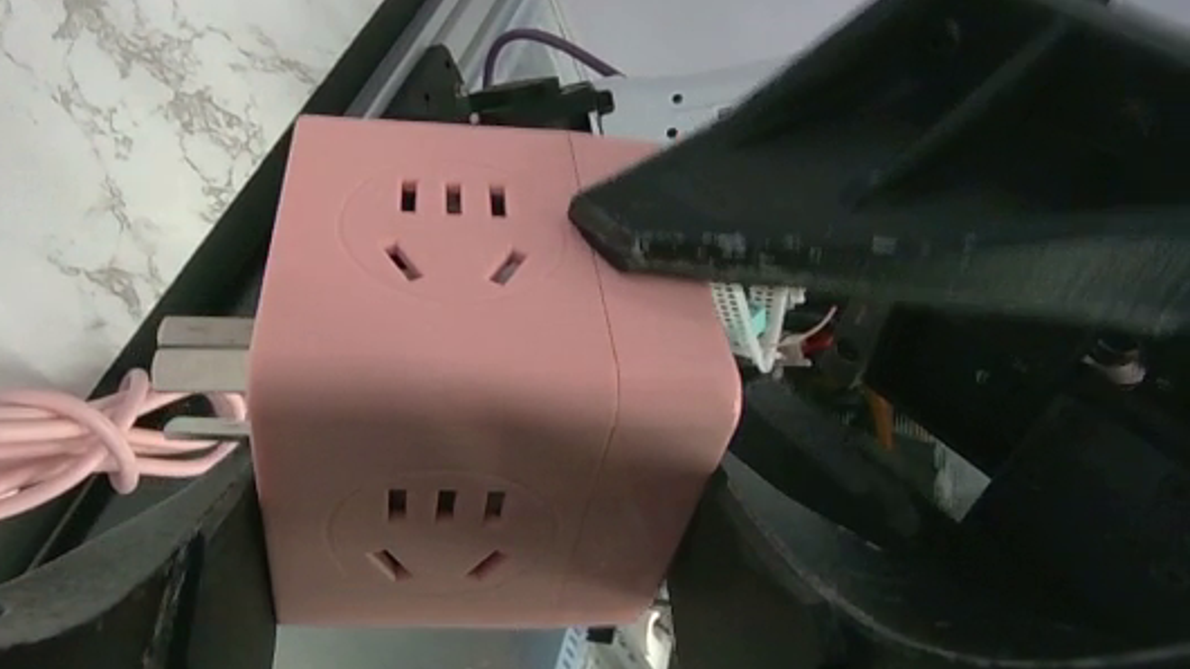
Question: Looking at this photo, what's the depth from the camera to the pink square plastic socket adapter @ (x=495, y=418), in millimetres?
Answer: Approximately 104 mm

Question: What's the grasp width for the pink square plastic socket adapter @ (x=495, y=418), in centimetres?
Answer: Approximately 5.8 cm

